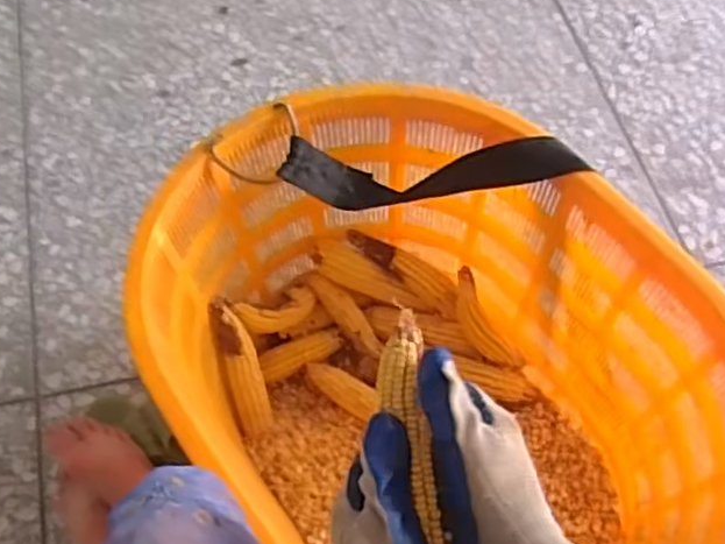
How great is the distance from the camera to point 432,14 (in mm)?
1459

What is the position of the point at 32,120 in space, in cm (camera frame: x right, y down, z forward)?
(-53.9, -23.8, 129.8)

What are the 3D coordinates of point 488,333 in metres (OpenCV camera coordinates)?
(0.164, 0.085, 0.995)

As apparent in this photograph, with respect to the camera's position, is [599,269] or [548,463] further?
[548,463]

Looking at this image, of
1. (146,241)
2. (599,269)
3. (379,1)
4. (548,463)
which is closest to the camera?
(146,241)

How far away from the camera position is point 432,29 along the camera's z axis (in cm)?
143.6

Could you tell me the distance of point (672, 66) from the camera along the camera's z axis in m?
1.373

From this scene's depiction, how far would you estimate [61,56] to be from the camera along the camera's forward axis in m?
1.405

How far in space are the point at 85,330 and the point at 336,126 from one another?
0.472m

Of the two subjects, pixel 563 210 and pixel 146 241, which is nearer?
pixel 146 241

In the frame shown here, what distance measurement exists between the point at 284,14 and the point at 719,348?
3.420 ft

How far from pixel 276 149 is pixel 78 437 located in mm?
406

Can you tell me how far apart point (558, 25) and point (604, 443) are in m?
0.825

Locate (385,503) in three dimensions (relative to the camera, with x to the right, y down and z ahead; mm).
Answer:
(13, 130, 413)

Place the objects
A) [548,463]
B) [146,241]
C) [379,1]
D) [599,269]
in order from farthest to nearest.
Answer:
1. [379,1]
2. [548,463]
3. [599,269]
4. [146,241]

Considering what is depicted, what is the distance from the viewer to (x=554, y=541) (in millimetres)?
382

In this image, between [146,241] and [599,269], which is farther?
[599,269]

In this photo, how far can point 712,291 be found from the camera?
70.3 cm

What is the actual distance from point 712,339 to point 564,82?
29.50 inches

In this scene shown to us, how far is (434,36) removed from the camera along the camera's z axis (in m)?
1.426

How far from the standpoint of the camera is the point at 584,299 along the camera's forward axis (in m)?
0.847

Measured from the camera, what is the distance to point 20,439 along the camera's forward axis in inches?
38.50

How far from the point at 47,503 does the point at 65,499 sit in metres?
0.047
